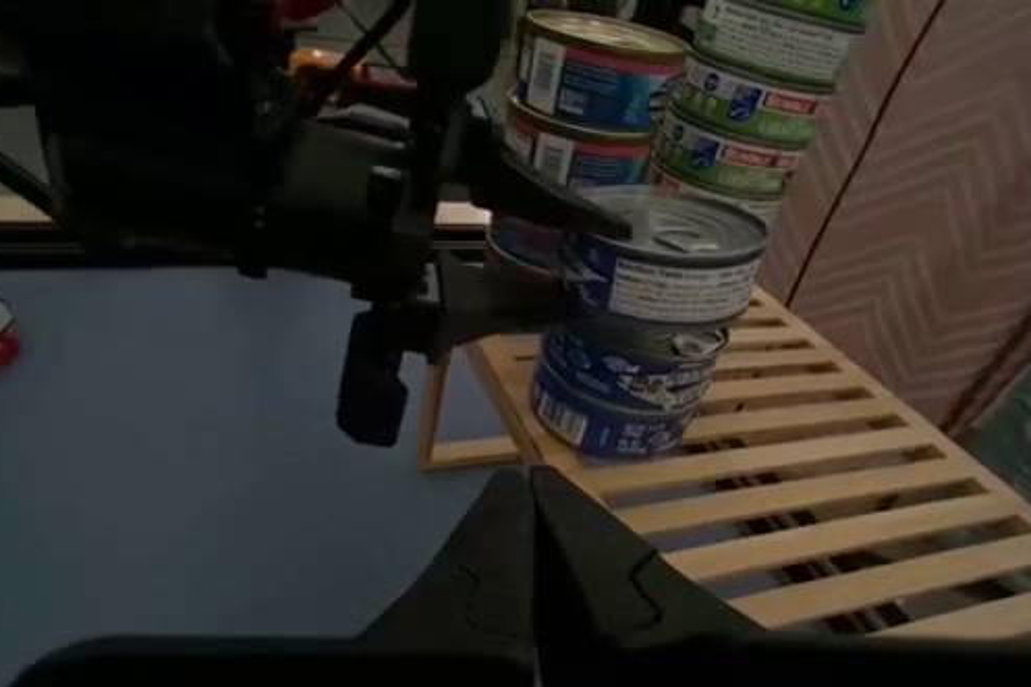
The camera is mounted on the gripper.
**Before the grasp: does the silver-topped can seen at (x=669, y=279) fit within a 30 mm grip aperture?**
No

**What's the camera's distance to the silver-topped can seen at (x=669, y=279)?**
0.279 m

